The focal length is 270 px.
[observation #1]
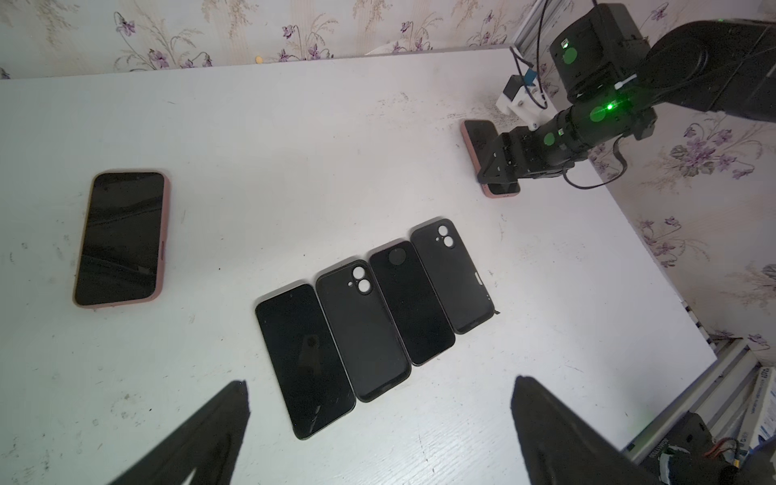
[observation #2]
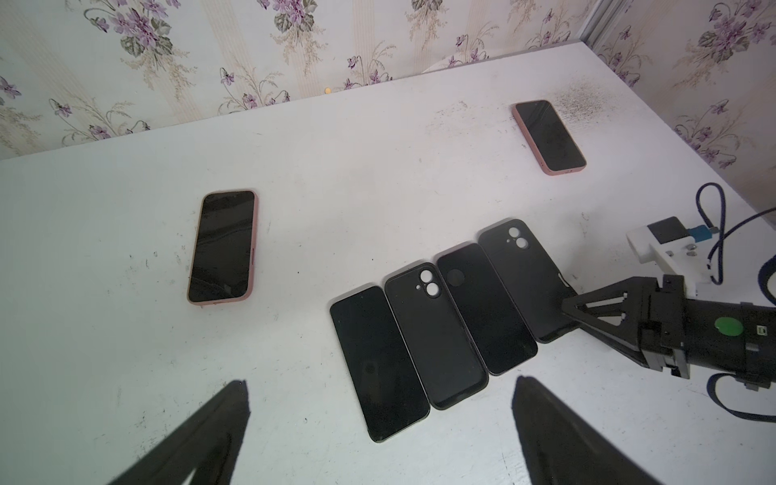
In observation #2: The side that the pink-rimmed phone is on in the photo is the left.
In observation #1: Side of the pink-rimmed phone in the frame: left.
